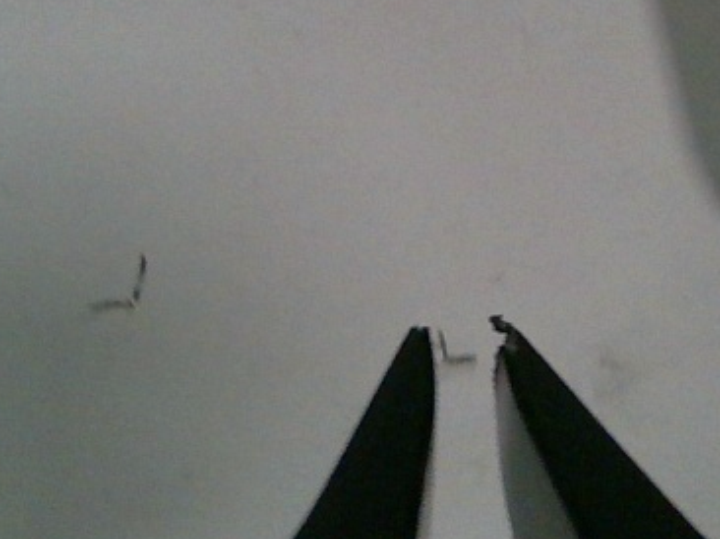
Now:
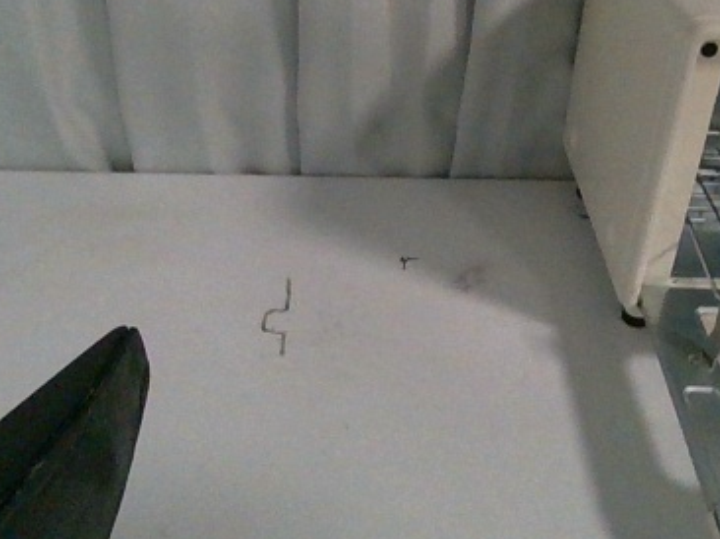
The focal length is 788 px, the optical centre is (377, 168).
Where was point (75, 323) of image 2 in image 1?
out of view
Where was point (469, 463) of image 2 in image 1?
[486, 81]
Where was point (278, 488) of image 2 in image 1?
[187, 122]
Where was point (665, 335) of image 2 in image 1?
out of view
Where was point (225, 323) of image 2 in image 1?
out of view
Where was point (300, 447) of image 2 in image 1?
[223, 62]
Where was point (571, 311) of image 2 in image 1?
out of view
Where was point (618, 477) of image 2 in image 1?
out of view
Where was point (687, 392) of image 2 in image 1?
out of view
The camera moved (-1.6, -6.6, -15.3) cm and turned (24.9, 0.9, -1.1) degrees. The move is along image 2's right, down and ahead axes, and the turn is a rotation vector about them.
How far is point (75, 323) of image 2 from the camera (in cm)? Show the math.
In image 1: out of view, so can't triangulate
Depth by eye ≈ 48.2 cm
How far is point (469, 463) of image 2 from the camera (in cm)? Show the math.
In image 1: (486, 81)
Lens distortion: small
Corrected for the turn = (486, 81) rotated by (-24.9, -0.9, 1.1) degrees = (477, 435)
Disparity in y = 435 − 463 = -28 px
Pixels from centre = 435 − 168 = 267 px
Depth = (focal length × move down − pixels from centre × move ahead) / disparity = (788 × (-6.6) − 267 × (-15.3)) / (-28) = (-5200.8 − (-4085.1)) / (-28) = -1115.7 / (-28) = 39.8 cm
